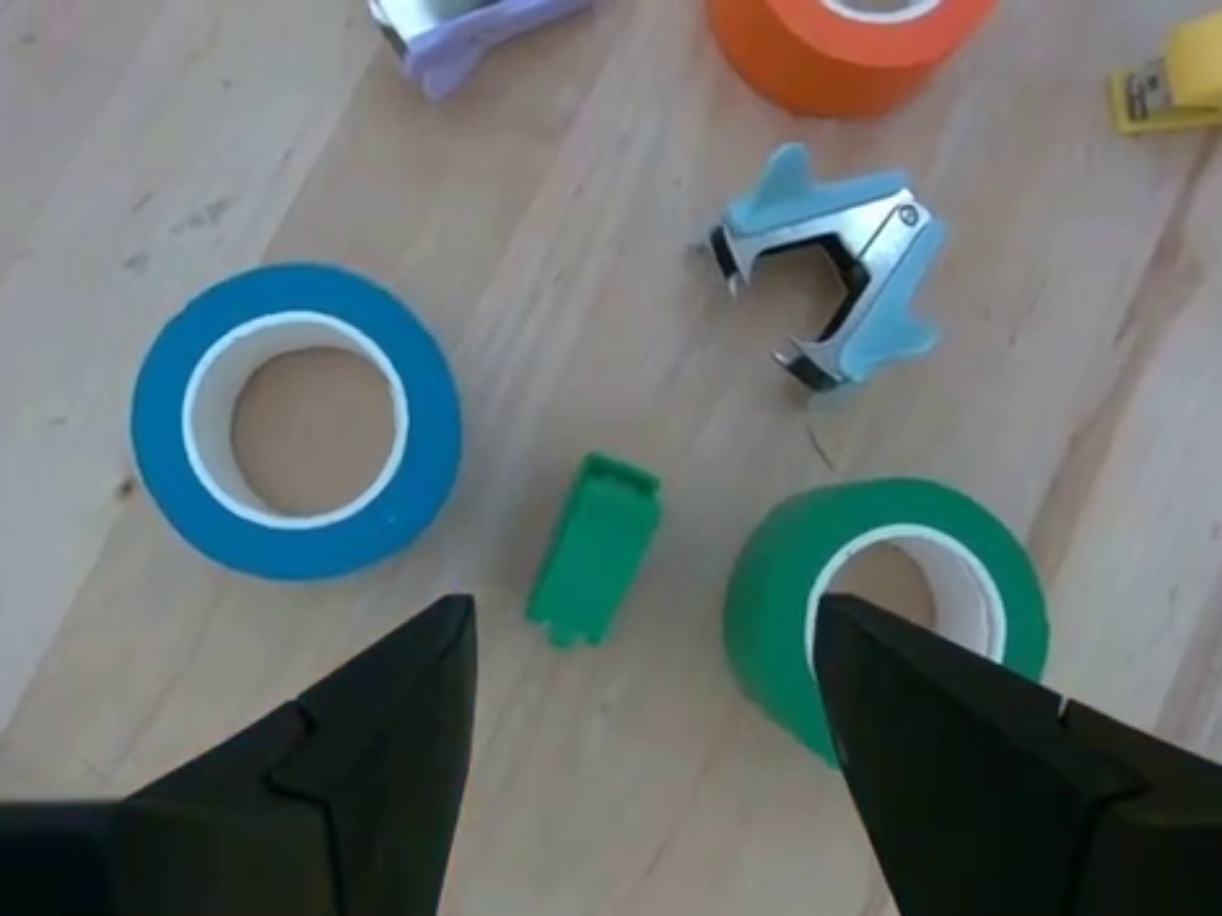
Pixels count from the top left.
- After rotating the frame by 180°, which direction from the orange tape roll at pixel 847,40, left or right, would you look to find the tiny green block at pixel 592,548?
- Right
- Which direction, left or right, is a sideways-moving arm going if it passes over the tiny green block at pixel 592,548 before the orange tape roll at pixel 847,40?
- Right
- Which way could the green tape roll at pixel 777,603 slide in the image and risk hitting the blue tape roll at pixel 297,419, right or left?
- Left
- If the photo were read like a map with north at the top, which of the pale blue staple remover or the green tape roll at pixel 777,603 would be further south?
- The green tape roll
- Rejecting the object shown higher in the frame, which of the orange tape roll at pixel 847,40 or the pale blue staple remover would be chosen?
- The pale blue staple remover
